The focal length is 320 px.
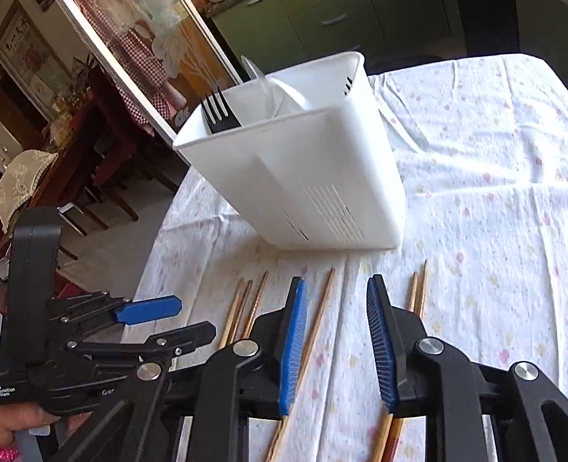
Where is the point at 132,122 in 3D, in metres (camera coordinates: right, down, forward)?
(-0.889, -0.595, 1.598)

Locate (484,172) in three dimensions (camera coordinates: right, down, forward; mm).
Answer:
(190, -55, 257)

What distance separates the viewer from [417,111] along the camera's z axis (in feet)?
1.15

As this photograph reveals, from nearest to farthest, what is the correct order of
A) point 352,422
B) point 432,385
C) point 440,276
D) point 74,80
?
point 432,385 < point 352,422 < point 440,276 < point 74,80

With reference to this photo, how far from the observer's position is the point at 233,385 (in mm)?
71

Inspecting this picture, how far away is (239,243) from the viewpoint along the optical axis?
1.225 ft

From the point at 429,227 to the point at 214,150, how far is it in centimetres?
19.0

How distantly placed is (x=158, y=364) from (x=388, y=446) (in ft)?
0.61

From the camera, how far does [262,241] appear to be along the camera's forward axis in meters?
0.36

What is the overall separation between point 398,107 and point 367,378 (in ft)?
1.06

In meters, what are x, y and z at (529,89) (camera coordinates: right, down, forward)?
(0.298, -0.174, 0.277)

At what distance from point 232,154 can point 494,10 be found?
1189 millimetres

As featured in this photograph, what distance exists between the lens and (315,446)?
8.21 inches

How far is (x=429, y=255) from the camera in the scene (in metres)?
0.25

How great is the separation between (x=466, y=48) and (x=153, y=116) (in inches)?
61.02

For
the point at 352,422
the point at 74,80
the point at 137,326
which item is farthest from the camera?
the point at 74,80

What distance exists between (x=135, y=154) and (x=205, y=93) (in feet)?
2.09

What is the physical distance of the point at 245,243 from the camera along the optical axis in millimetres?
368

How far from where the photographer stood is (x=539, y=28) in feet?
1.69

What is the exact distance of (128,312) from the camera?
0.784 feet

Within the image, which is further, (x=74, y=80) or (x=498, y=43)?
(x=74, y=80)

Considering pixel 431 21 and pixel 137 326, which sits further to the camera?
pixel 431 21
